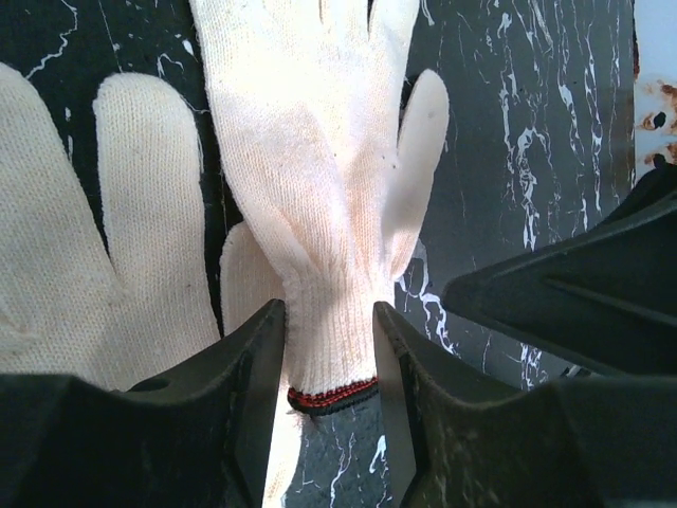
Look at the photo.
How far is the surface at column 632, row 65 from me, looking through this camera (meters)? Answer in a sentence. -> Its depth is about 0.428 m.
Estimate depth: the surface at column 542, row 52. Answer in meters. Answer in a sentence. -> I'd estimate 0.301 m.
Depth estimate for the surface at column 653, row 97, please. Answer in meters. Tell me briefly. -> Roughly 0.483 m from the viewpoint.
Depth comparison between the surface at column 99, row 123 and the surface at column 329, row 368: which is farther? Answer in a sentence. -> That's the surface at column 329, row 368.
The surface at column 293, row 159 — depth (meters)? Tell me briefly. -> About 0.153 m.
From this vantage point, how far off is the surface at column 666, row 123 (meters)? Tell me briefly. -> 0.481 m from the camera.
